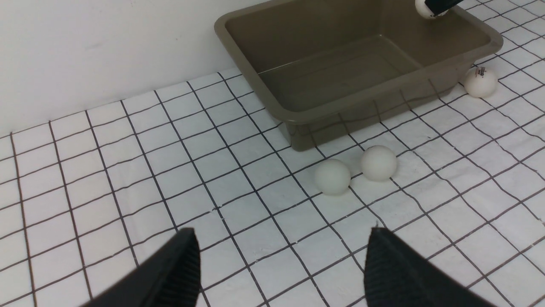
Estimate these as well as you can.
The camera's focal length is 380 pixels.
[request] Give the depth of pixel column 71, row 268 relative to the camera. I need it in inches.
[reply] The camera is 14.9in from pixel column 71, row 268.
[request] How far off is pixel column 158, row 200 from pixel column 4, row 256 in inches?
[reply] It's about 6.2in.
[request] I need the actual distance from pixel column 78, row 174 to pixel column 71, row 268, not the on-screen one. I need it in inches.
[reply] I get 4.8in.
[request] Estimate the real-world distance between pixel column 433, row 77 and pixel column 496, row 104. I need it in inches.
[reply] Roughly 5.8in in a straight line.
